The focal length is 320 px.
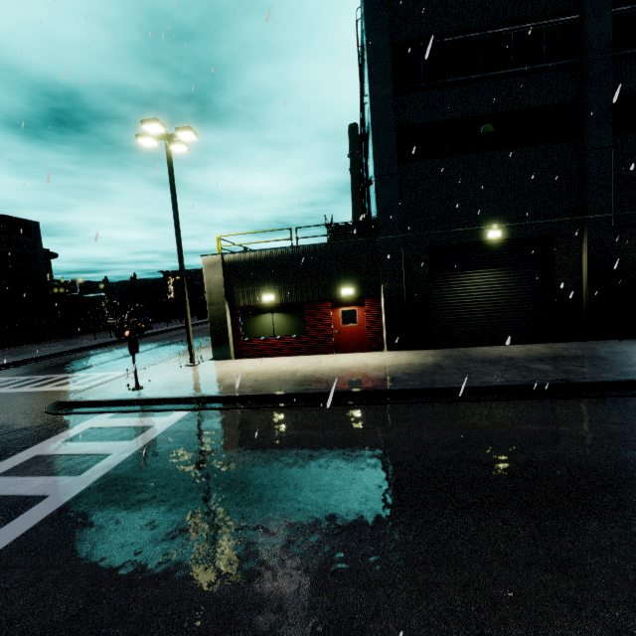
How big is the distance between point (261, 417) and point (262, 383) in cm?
236

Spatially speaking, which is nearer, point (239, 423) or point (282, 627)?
point (282, 627)

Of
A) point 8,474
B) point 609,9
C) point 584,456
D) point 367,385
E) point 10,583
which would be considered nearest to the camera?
point 10,583

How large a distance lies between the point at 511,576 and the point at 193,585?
338 cm

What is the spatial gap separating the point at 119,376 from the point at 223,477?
32.9ft

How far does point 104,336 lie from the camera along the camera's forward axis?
1465 inches

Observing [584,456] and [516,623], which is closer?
[516,623]

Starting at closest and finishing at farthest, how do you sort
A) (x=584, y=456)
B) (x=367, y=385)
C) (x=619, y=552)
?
(x=619, y=552) → (x=584, y=456) → (x=367, y=385)

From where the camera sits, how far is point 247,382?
10711 millimetres

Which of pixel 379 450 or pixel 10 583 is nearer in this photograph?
pixel 10 583

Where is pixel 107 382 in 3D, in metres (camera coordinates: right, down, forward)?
(-8.17, 2.49, 12.36)

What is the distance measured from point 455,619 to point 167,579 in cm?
304

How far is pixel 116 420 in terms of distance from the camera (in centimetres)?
878

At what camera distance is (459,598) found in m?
3.11

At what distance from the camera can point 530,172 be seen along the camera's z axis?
12742 millimetres

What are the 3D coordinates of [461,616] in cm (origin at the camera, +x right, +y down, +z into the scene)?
(133, 276, 294)

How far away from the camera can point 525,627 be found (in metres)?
2.80

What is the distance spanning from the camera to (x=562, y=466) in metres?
5.09

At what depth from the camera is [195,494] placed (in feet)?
16.8

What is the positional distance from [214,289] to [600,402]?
45.5 feet

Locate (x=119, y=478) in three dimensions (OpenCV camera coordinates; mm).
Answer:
(-3614, 2926, 5797)

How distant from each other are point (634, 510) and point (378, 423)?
4153mm

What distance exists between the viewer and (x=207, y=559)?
12.5 feet
